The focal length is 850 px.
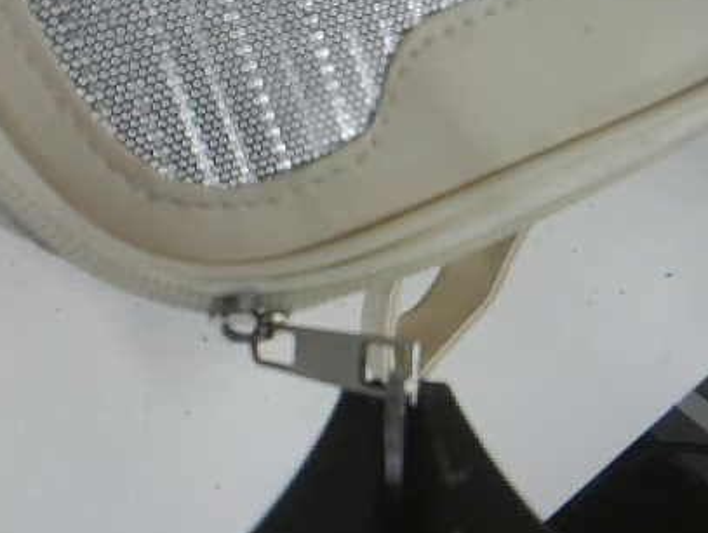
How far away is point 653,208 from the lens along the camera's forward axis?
0.29m

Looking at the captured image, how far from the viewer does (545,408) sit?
0.29m

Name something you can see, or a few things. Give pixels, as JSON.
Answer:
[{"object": "zipper", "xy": [30, 194]}]

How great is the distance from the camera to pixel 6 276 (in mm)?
251

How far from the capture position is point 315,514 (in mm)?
85

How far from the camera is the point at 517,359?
283mm

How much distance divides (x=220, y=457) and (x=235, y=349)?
32mm

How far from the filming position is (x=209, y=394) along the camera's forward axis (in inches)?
10.36

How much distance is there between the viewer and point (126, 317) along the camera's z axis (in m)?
0.26

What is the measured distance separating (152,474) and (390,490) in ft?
0.57

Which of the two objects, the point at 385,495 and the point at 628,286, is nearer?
the point at 385,495

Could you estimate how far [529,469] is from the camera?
0.936 ft

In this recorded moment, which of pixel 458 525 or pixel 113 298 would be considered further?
pixel 113 298

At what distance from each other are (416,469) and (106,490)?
0.18 meters

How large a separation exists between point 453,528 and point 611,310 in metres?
0.22

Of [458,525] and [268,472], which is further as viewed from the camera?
[268,472]

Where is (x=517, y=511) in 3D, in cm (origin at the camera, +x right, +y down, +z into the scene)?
(1.6, 2.4, 8.6)

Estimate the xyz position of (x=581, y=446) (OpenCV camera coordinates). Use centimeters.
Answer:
(7.6, 6.0, 28.9)
